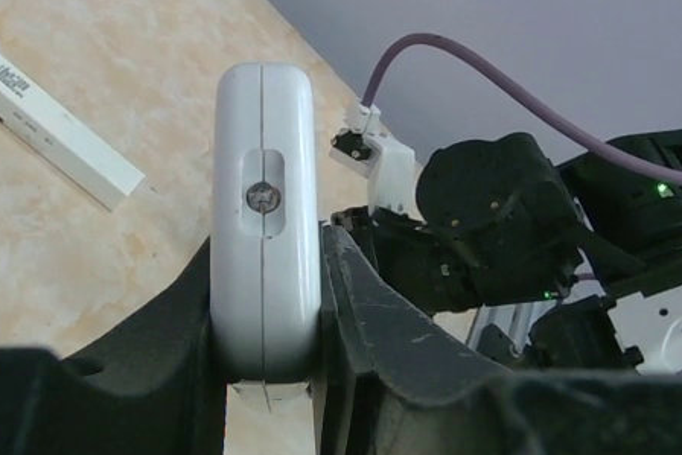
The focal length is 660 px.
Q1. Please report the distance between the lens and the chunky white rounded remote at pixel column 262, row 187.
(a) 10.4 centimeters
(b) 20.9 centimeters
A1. (a) 10.4 centimeters

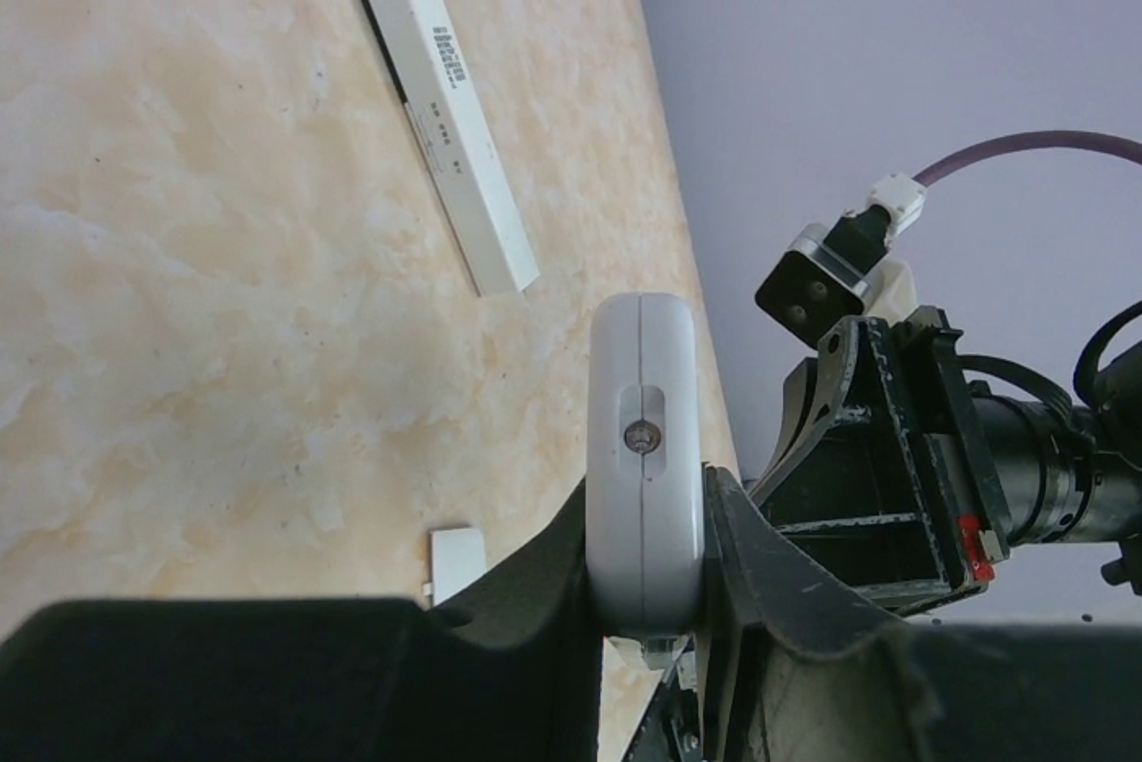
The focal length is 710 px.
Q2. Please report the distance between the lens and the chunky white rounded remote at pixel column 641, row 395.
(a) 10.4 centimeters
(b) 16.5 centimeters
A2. (a) 10.4 centimeters

